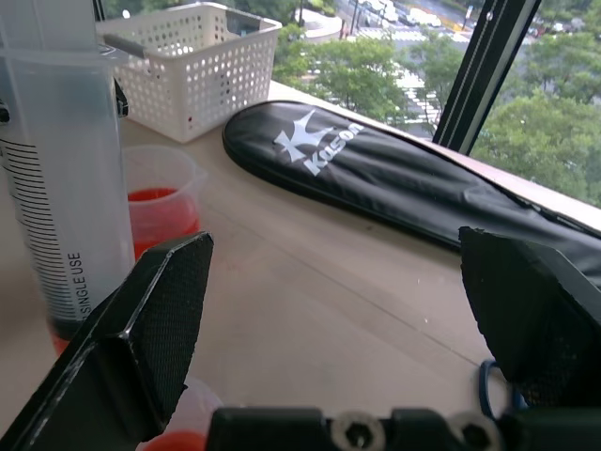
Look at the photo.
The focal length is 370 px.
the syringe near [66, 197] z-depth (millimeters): 140
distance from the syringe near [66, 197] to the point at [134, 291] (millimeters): 98
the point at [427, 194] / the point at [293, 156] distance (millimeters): 169
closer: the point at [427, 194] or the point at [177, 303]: point at [177, 303]
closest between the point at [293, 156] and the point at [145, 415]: point at [145, 415]
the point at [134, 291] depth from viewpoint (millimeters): 67
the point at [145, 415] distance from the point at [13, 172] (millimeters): 115
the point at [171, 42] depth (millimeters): 591
